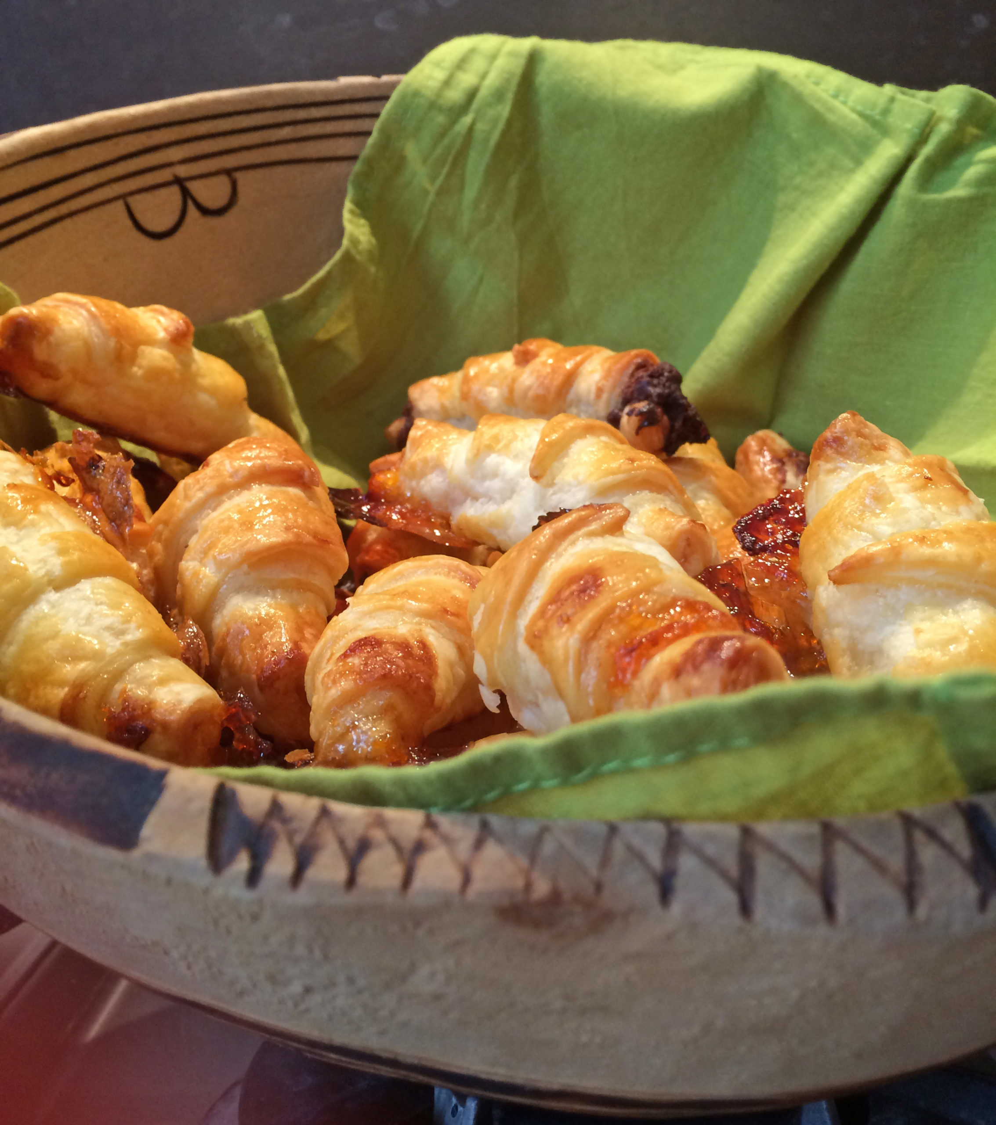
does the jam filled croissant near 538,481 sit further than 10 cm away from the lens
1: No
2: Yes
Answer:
2
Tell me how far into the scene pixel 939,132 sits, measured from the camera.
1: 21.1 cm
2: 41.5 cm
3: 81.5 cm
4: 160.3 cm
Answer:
2
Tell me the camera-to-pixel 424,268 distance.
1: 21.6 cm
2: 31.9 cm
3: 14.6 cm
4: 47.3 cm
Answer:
4
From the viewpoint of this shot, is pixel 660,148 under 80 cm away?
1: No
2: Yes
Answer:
2
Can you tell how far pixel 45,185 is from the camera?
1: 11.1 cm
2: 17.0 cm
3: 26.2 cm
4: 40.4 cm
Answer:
4
